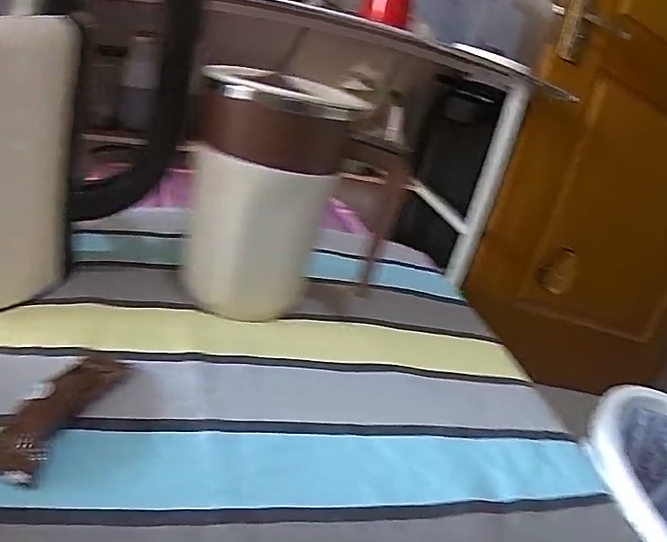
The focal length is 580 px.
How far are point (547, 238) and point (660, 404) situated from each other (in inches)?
36.63

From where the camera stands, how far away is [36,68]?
24.7 centimetres

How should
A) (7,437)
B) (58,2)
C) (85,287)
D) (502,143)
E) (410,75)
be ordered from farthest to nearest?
(410,75), (502,143), (85,287), (58,2), (7,437)

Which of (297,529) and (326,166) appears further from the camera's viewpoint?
(326,166)

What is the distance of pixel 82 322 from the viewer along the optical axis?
289mm

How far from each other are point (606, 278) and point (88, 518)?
147.0cm

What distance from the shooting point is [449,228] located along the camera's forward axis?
1259 mm

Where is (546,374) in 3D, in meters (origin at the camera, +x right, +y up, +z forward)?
(0.592, -0.253, 1.493)

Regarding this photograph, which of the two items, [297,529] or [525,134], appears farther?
[525,134]

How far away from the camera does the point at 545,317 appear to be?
1.408 m

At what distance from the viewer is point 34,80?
0.814 feet

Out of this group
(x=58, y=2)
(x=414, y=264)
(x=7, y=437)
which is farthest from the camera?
(x=414, y=264)

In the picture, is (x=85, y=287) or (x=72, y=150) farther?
(x=85, y=287)

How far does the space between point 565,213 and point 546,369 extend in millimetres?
448

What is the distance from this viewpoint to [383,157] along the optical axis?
1.026 ft

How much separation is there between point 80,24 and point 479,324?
34.2cm

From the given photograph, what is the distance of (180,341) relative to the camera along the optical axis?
0.969 ft

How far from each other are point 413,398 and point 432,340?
8.0 centimetres

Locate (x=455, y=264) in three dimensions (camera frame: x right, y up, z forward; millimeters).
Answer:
(247, 21, 1152)

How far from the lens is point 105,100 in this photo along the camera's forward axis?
44.50 inches

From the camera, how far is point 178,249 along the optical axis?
0.397 m

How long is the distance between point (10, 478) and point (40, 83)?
0.192 metres

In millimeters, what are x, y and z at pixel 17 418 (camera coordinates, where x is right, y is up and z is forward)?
(-126, -55, 198)
